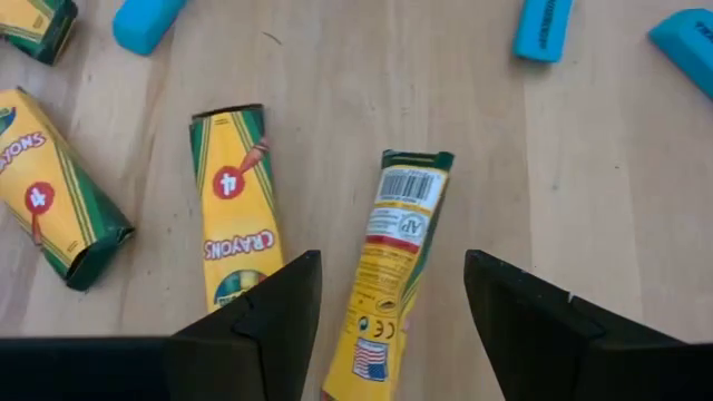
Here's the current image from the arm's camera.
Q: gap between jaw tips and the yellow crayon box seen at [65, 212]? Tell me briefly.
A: Looks like 14.8 centimeters.
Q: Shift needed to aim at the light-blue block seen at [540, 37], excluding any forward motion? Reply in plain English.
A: Needs 7.9 centimeters to the right and 6.9 centimeters up to point at the light-blue block seen at [540, 37].
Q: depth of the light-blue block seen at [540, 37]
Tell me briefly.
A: 17.6 centimeters, roughly.
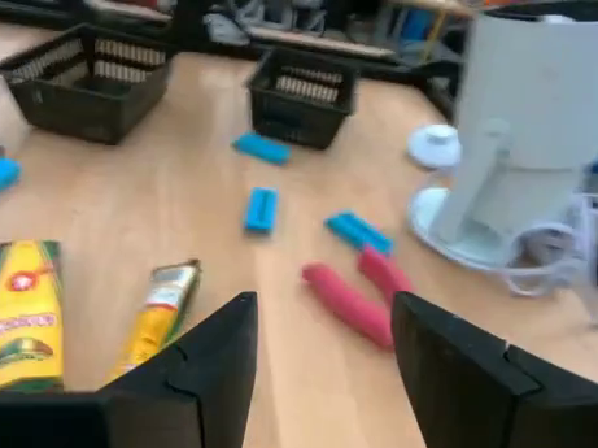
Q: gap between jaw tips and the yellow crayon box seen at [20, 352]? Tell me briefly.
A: Looks like 17.2 centimeters.
